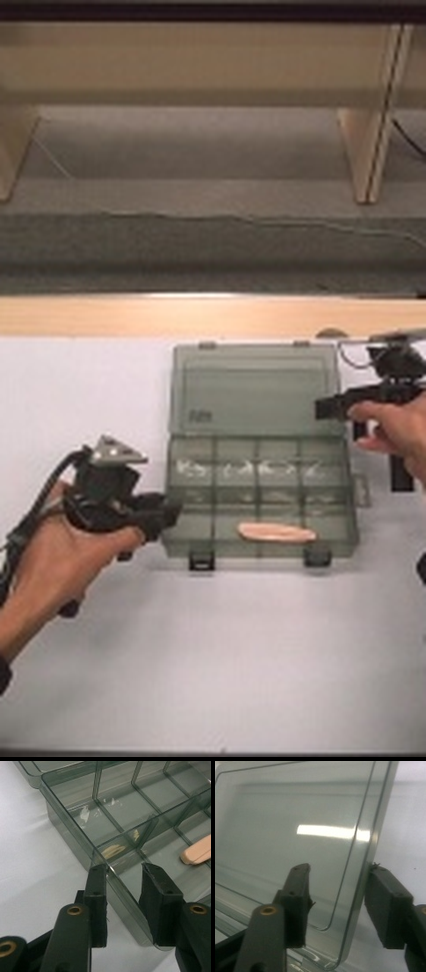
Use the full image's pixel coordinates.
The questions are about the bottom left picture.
| the box @ x=116, y=888 range from camera (cm) | 9 |
| straight-line distance the spot at x=75, y=914 to the box @ x=116, y=888 (cm) | 3 |
| the spot at x=170, y=940 to the spot at x=117, y=886 straight line (cm) | 3 |
| viewer distance to the spot at x=170, y=940 (cm) | 8 |
| the spot at x=75, y=914 depth (from camera) (cm) | 7 |
